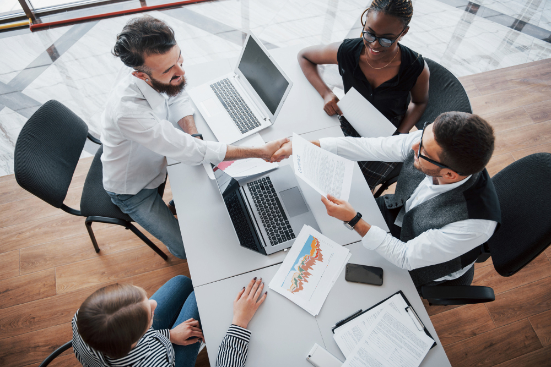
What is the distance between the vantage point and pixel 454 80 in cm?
166

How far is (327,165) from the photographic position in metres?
1.40

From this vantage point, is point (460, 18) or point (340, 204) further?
point (460, 18)

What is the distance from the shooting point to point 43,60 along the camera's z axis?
9.64 feet

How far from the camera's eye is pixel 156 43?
53.8 inches

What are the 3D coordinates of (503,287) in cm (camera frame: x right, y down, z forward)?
(149, 68, 211)

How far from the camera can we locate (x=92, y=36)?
10.2 feet

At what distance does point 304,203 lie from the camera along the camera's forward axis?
1.50 m

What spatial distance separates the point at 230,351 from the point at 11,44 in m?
3.50

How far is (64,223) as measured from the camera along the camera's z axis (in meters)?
2.24

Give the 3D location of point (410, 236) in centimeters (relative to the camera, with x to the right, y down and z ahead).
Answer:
(61, 24, 147)

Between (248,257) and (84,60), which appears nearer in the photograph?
(248,257)

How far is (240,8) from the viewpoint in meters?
3.38

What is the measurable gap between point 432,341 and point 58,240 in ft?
7.48

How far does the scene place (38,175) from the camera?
1490 mm

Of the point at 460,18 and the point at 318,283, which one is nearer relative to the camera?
the point at 318,283

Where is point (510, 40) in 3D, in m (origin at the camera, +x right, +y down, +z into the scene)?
(2.38, -1.45, 3.28)

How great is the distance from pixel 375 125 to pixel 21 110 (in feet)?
9.28

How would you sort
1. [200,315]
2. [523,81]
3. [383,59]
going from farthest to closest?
[523,81]
[383,59]
[200,315]

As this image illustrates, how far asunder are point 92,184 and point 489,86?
3.27 meters

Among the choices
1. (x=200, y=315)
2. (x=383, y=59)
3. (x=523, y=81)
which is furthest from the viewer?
(x=523, y=81)

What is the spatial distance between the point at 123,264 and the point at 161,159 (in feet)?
2.97

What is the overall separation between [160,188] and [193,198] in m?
0.46
